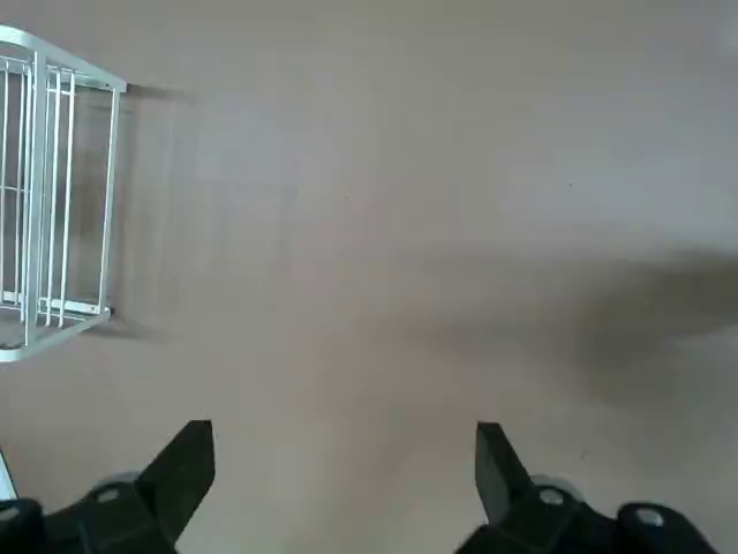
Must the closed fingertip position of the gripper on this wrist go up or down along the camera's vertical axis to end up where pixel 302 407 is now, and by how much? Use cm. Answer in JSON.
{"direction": "down", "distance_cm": 13.1}

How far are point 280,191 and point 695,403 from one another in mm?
674

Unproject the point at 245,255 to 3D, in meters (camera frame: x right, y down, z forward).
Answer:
(-0.172, -0.038, 0.613)

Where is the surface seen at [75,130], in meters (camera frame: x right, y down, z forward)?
(-0.387, -0.200, 0.581)

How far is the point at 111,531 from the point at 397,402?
590 mm

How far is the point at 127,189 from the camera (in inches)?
23.46

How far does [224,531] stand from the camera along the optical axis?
685 mm

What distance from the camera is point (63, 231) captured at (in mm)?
601

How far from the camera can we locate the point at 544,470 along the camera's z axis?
2.205ft

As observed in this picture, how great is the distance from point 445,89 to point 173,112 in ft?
1.166

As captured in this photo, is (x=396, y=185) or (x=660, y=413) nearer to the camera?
(x=396, y=185)

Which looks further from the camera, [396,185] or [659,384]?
[659,384]

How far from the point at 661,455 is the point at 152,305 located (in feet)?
2.557

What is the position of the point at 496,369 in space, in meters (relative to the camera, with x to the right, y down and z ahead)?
(0.181, 0.125, 0.644)

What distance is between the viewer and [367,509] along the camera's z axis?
681mm

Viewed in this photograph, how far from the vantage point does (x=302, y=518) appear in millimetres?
683

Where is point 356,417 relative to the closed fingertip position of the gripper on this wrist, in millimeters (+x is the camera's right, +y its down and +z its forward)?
(-12, 145, 499)

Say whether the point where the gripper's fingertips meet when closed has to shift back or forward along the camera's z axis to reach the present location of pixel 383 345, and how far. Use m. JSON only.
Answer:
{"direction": "forward", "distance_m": 0.480}

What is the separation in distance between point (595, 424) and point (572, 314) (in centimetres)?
17.4

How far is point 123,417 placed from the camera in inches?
25.65

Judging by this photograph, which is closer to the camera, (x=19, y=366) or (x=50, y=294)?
(x=50, y=294)

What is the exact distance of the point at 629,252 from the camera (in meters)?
0.617

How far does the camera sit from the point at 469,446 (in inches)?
26.15

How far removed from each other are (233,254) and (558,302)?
0.458 m

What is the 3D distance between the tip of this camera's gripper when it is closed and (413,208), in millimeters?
477
